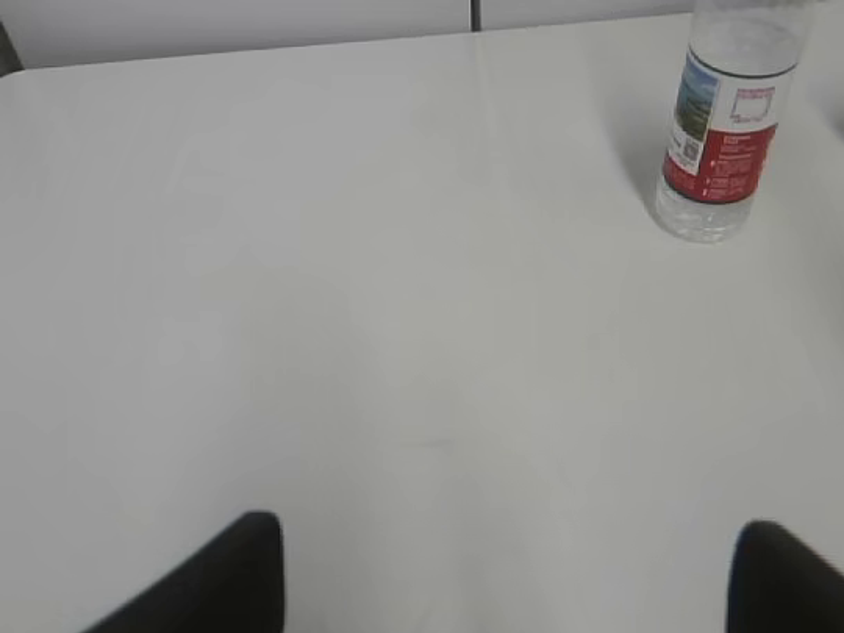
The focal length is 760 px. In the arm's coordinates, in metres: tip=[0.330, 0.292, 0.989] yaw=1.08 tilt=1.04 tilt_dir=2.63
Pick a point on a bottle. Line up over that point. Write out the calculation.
Bottle: at (722, 118)
Going straight down, the gripper lands: below the picture
Offset right in the picture ~ 0.125 m
Offset up in the picture ~ 0.330 m
Picture right, in the arm's axes = (cos(yaw), sin(yaw)) = (cos(1.08), sin(1.08)) = (0.471, 0.882)
Picture up, in the arm's axes = (-sin(yaw), cos(yaw)) = (-0.882, 0.471)
Move = offset right * picture right + offset up * picture up = 0.125 * (0.471, 0.882) + 0.330 * (-0.882, 0.471) = (-0.232, 0.266) m
New position = tip + move = (0.330, 0.292) + (-0.232, 0.266) = (0.098, 0.558) m
Distance to move = sqrt((-0.232)**2 + 0.266**2) = 0.353 m
Lined up before moving (within 0.02 m)? 0.353 >= 0.02, so no
